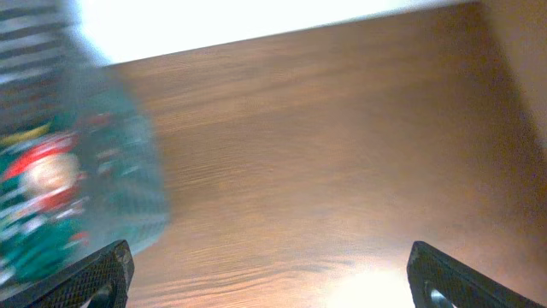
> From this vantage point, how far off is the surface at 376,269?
Roughly 17.1 in.
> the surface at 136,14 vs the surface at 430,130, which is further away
That's the surface at 430,130.
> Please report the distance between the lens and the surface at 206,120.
Its depth is about 18.9 in.
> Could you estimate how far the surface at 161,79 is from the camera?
About 19.4 in from the camera.
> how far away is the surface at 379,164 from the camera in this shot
It's 18.4 in away.
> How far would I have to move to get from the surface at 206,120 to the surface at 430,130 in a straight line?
The distance is about 15.4 in.
